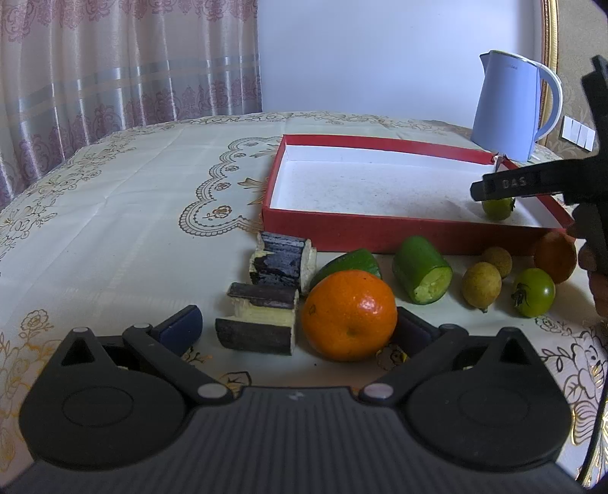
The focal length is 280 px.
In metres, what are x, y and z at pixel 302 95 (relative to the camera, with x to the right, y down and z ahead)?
(0.025, -0.651, 1.145)

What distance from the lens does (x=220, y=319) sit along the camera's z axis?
0.391 feet

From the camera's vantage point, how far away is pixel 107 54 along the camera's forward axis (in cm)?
54.8

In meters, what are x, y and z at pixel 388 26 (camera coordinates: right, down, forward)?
(0.361, -0.846, 0.835)

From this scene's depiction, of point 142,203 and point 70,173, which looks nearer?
point 142,203

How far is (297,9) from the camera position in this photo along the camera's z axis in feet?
3.00

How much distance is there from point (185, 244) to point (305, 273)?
0.348ft

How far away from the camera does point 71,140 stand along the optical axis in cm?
55.9

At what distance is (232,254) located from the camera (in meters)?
0.20

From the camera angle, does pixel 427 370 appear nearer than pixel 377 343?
Yes

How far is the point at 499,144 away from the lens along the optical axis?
445mm

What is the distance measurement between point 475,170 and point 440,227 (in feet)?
0.76

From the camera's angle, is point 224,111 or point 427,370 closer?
point 427,370

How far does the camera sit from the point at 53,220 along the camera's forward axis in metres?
0.24

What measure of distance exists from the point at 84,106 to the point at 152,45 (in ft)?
1.00

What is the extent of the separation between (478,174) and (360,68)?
902 mm

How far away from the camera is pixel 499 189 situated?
160 millimetres

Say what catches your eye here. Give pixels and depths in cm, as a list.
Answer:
- table (114, 182): 31.4 cm
